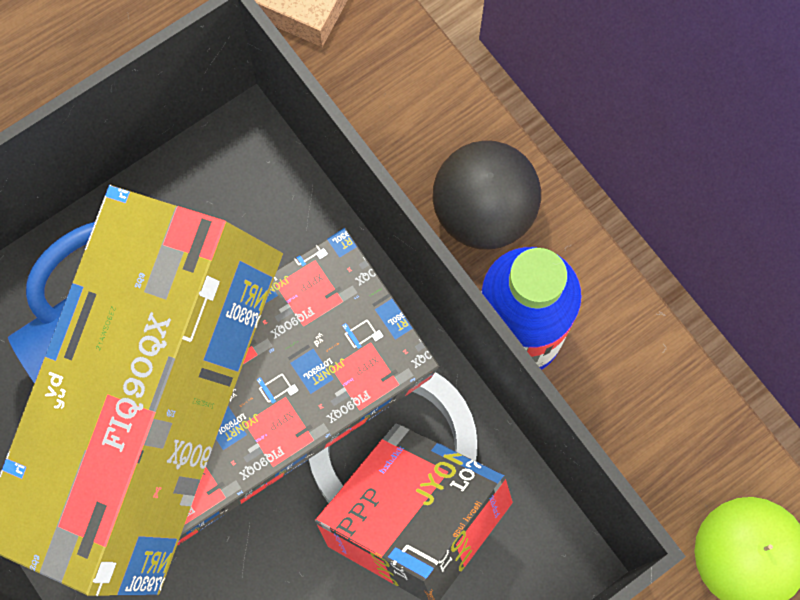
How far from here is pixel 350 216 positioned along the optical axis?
84.1 centimetres

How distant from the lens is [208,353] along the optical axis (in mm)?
656

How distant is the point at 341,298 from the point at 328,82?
0.202 metres

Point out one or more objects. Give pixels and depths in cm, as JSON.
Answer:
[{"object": "bottle", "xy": [534, 299], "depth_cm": 70.3}]

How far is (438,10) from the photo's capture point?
190.4 cm

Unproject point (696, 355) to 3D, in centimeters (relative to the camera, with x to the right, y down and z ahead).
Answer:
(18.4, 3.4, 82.1)

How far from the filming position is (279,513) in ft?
2.591

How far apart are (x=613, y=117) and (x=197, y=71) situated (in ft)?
3.074

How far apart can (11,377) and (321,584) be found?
228 mm

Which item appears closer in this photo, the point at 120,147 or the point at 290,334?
the point at 290,334

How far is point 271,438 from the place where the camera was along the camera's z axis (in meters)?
0.704

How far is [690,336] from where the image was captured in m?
0.824

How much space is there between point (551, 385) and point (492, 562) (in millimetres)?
144

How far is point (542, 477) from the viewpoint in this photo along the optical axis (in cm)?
79.7

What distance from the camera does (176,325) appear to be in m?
0.631

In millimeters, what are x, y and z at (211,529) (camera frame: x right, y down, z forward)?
(-112, 136, 787)

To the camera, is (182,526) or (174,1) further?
(174,1)
